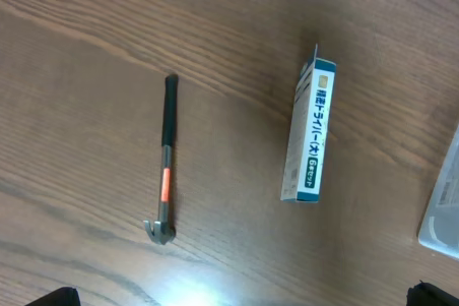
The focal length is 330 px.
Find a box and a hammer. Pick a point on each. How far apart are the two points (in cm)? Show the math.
Box: at (314, 95), depth: about 30.5 cm
Hammer: at (159, 233), depth: about 32.5 cm
Difference across the image: about 19.7 cm
Depth difference = 32.5 - 30.5 = 2.0 cm
Total distance = sqrt(difference across the image^2 + depth difference^2) = sqrt(19.7^2 + 2.0^2) = 19.8 cm
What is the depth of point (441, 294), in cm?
8.3
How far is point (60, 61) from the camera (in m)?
0.38
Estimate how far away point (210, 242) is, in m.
0.37
